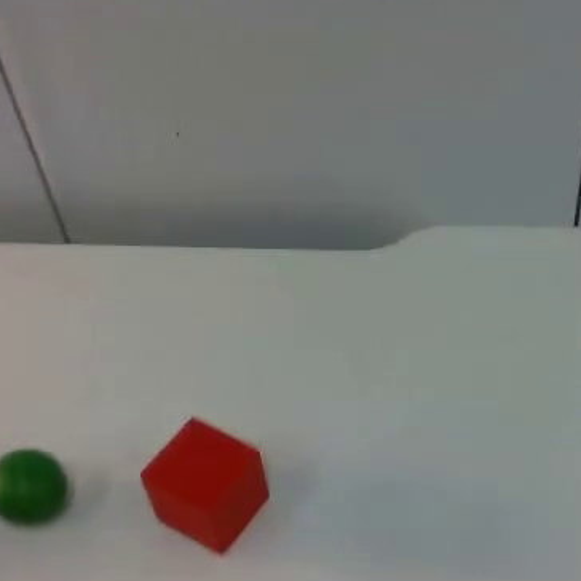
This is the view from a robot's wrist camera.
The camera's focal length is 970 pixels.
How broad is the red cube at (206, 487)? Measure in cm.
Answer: A gripper closing on the red cube at (206, 487) needs an opening of about 6.2 cm.
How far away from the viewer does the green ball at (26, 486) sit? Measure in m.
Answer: Measured from the camera, the green ball at (26, 486) is 0.547 m away.
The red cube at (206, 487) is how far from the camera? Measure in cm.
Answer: The red cube at (206, 487) has a depth from the camera of 52.9 cm.
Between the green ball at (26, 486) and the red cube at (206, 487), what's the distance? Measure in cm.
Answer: In the real scene, the green ball at (26, 486) and the red cube at (206, 487) are separated by 10.5 cm, point to point.
